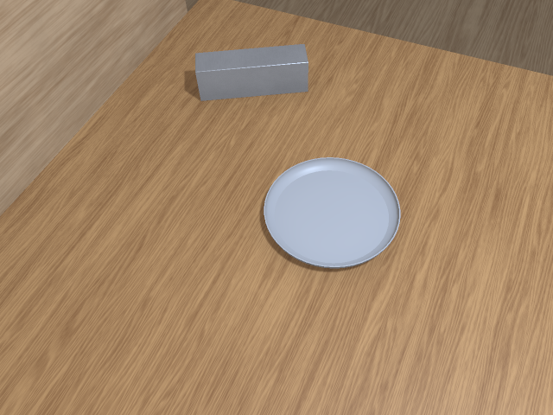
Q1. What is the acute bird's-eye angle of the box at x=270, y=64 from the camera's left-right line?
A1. 5 deg

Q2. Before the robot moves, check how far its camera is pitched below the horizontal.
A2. 53 deg

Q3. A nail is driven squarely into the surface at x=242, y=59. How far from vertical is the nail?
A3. 0 deg

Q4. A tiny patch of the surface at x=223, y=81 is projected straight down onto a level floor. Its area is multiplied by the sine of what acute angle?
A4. 0 deg

